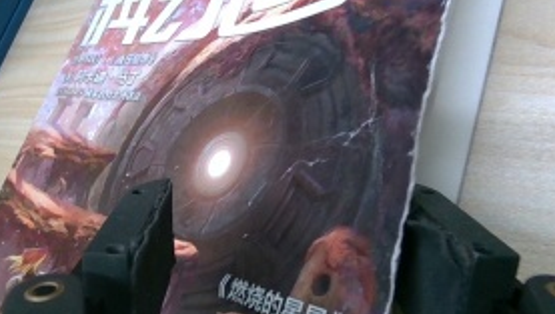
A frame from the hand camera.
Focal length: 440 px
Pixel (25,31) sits 25.8 cm from the camera.
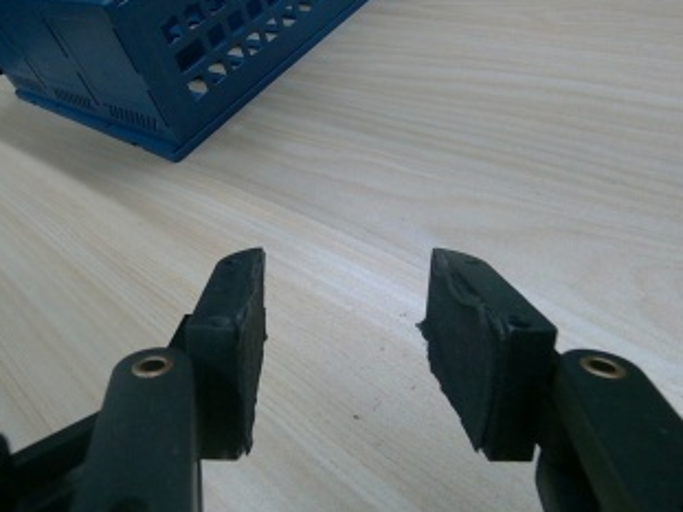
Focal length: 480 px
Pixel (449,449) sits 15.3 cm from the camera.
